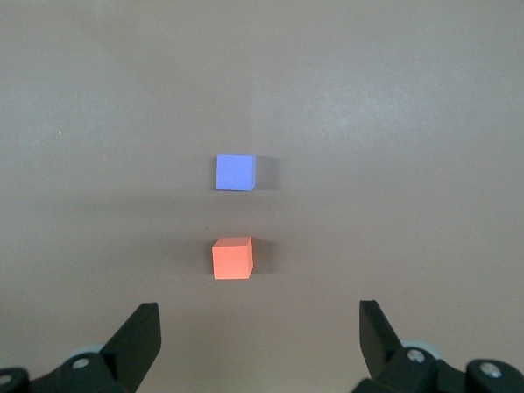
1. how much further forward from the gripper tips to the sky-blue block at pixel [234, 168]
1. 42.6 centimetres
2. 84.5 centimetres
1
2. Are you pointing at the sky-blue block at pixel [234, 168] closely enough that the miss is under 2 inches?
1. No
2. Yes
1
